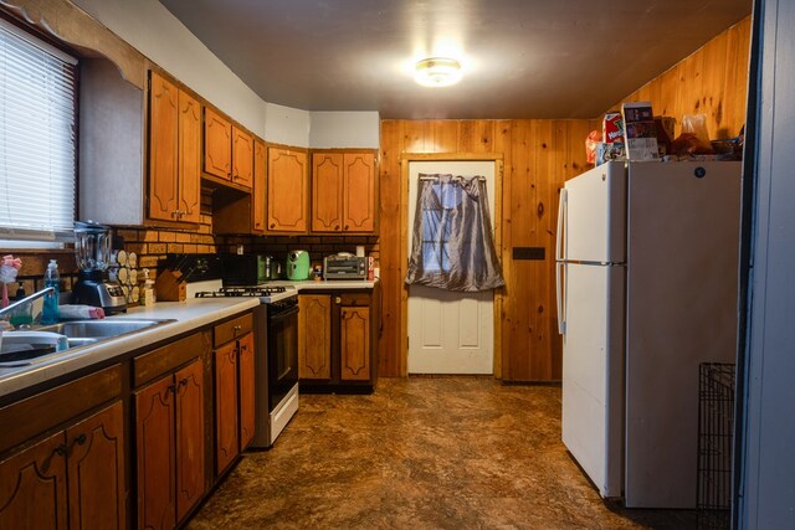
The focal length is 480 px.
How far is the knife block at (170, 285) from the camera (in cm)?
273.0
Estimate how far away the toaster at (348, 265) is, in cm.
415.6
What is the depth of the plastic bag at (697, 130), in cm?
245.7
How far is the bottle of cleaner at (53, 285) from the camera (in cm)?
187.5
